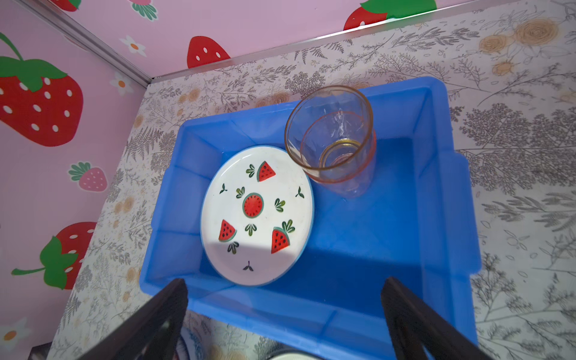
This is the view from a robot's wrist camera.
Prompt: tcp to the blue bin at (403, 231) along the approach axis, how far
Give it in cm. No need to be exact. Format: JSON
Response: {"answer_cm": 13}

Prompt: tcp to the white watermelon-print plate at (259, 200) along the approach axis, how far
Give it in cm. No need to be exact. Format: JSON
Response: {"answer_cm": 22}

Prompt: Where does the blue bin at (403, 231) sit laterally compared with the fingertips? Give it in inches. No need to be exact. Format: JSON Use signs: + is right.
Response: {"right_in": 6}

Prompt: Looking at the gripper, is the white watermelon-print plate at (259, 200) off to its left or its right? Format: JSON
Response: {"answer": "left"}

